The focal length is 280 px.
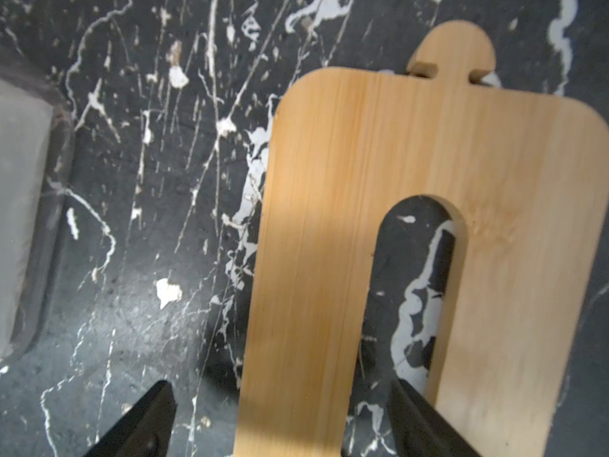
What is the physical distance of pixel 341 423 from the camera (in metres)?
0.105

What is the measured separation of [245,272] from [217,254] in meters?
0.013

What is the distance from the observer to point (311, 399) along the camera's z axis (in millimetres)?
104

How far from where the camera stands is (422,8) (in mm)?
102

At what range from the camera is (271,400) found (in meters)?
0.104

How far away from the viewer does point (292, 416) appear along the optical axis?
10.5 centimetres

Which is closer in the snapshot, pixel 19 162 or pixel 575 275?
pixel 19 162

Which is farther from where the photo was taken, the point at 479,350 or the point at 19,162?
the point at 479,350

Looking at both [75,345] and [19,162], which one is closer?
[19,162]

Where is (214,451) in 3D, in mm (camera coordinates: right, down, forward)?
(-38, 86, 111)

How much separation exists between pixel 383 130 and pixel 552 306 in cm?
8.3

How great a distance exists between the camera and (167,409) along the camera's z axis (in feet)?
0.281

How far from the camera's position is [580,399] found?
11.7 cm

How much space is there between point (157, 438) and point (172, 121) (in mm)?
98

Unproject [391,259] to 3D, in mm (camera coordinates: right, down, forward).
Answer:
(32, 11, 108)

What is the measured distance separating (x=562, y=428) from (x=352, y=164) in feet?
0.421

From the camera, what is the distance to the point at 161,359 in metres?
0.106

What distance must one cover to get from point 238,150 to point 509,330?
0.115m

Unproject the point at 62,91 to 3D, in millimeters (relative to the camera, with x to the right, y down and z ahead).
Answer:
(-90, -48, 97)

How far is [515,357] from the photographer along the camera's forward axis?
0.346 ft

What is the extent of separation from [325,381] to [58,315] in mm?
109
